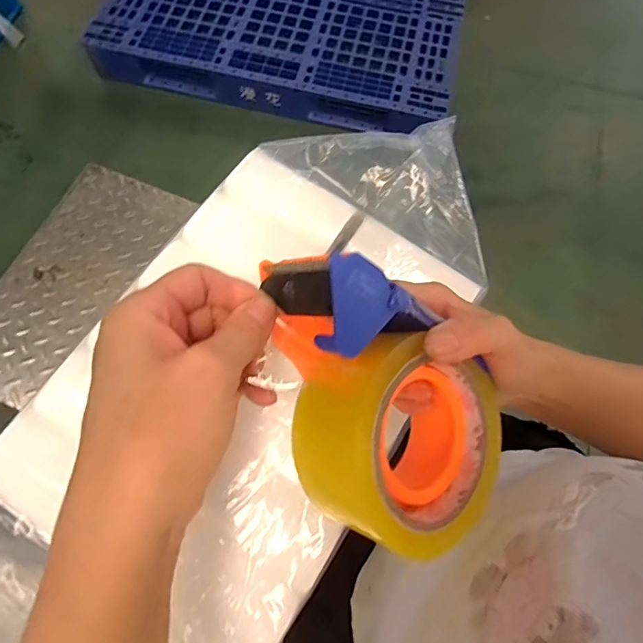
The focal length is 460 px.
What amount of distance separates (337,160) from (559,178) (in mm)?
1566

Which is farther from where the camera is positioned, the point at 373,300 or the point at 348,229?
the point at 348,229

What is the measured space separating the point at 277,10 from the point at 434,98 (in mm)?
659

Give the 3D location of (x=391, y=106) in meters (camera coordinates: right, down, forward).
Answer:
(0.236, -0.726, 1.473)

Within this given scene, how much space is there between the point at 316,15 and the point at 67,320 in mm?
1410

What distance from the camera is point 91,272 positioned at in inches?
34.96

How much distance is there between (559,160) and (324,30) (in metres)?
0.993

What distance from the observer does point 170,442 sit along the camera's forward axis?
0.512 feet

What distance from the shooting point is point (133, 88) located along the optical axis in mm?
1566

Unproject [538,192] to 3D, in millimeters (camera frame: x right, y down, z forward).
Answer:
(846, -508, 1738)

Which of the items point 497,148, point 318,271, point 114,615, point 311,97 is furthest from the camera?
point 497,148

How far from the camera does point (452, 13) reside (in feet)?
5.338

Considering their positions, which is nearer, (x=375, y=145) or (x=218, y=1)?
(x=375, y=145)

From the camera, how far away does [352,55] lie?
153.9cm

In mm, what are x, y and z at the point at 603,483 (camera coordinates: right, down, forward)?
(148, 84, 249)

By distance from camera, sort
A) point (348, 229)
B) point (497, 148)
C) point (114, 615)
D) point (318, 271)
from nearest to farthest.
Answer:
point (114, 615) < point (318, 271) < point (348, 229) < point (497, 148)

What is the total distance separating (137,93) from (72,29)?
466 mm

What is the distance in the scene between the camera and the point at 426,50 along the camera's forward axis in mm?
1570

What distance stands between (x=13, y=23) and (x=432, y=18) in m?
1.525

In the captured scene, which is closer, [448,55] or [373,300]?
[373,300]

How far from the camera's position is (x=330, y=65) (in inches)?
59.51

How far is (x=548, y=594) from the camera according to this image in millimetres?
216

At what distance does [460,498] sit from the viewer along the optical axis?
245mm
